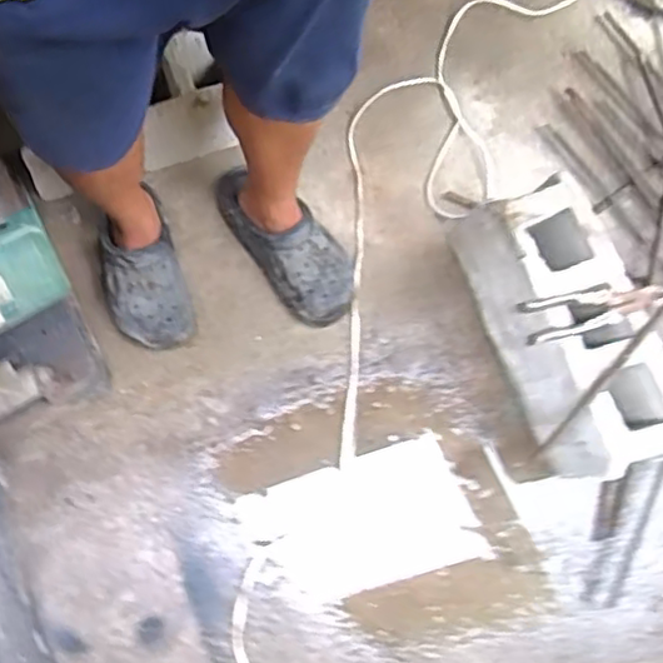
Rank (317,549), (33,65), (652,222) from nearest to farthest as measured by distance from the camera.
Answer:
(33,65), (317,549), (652,222)

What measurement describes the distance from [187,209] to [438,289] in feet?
1.395

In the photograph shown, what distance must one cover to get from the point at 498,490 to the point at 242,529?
1.246 feet

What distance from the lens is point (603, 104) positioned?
53.82 inches

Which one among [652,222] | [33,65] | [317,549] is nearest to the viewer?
[33,65]

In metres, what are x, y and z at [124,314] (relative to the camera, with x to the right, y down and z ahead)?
(-0.321, -0.026, 1.098)

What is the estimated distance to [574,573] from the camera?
3.810 feet

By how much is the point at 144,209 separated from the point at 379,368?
0.436m

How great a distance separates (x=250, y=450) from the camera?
1.140 meters

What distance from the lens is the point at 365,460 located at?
1.168 meters

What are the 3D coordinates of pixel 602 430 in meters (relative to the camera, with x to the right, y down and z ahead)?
(0.326, 0.122, 1.035)

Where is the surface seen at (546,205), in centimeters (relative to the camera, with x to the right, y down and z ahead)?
(27.8, -17.4, 107.8)

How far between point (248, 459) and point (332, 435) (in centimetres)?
13.4

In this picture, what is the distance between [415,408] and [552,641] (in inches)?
13.94

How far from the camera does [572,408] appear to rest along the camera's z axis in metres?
1.063

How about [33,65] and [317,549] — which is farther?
[317,549]

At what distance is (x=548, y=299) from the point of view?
103.4 cm

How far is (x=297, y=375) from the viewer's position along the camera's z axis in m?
1.168

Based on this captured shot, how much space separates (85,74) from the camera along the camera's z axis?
597 mm

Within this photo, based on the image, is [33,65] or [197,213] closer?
[33,65]

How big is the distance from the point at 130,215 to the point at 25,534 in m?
0.495

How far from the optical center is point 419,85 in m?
1.317
